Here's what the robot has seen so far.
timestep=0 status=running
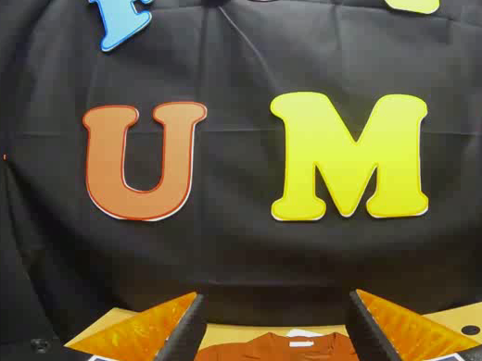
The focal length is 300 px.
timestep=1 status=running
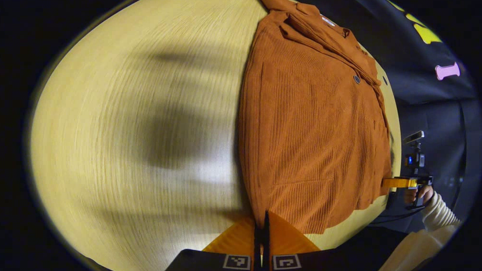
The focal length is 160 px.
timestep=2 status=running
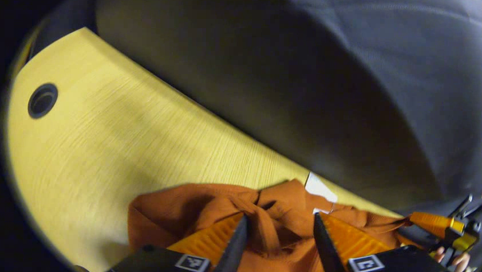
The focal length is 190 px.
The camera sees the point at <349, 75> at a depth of 5.8 inches.
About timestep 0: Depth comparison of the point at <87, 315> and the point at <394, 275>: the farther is the point at <87, 315>.
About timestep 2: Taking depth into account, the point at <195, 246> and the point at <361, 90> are 8.1 inches apart.
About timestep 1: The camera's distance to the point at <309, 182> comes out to 6.7 inches.
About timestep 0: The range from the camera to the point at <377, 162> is 22.9 inches.
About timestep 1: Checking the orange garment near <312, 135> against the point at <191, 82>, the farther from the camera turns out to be the orange garment near <312, 135>.
